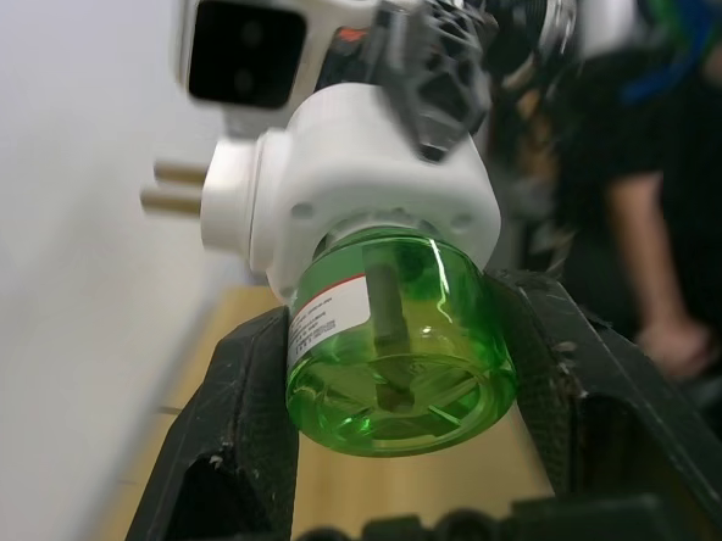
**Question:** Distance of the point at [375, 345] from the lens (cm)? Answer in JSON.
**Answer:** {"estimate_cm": 7.6}

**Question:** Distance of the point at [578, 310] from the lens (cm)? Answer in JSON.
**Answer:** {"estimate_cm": 7.6}

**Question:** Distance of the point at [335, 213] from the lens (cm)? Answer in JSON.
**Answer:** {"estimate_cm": 10.2}

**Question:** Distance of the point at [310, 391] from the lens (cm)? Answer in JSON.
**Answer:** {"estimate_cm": 8.2}

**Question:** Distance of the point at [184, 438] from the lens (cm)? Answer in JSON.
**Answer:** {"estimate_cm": 6.4}

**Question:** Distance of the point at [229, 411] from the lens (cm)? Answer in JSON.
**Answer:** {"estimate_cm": 6.6}

